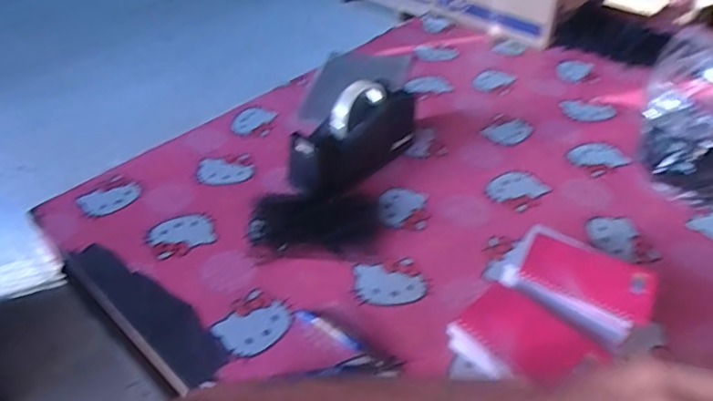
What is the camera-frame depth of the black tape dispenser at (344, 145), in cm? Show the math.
Edge pixels: (294, 188), (406, 90)
Physical size parallel to the image plane ~ 20.6 cm
Size in the image = sqrt((406 - 294)**2 + (188 - 90)**2) = 149 px
Focal length ~ 530 px
Distance from the camera = focal length * physical size / size in the image = 530 * 20.6 / 149 = 73.3 cm
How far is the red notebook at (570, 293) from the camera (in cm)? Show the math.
Edge pixels: (520, 242), (649, 322)
Physical size parallel to the image plane ~ 15.9 cm
Size in the image = sqrt((649 - 520)**2 + (322 - 242)**2) = 152 px
Distance from the camera = focal length * physical size / size in the image = 530 * 15.9 / 152 = 55.4 cm
